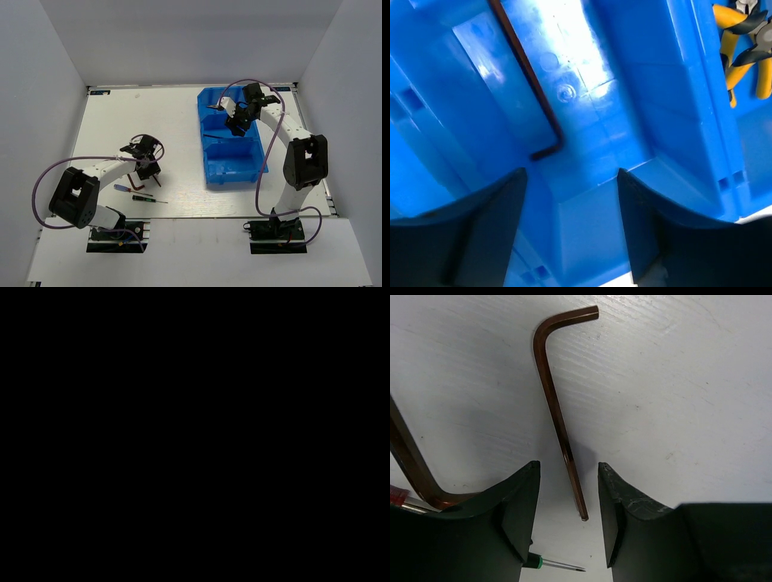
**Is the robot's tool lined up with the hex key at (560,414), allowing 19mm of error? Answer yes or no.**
no

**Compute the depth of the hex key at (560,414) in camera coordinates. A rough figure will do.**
I'd say 138mm.

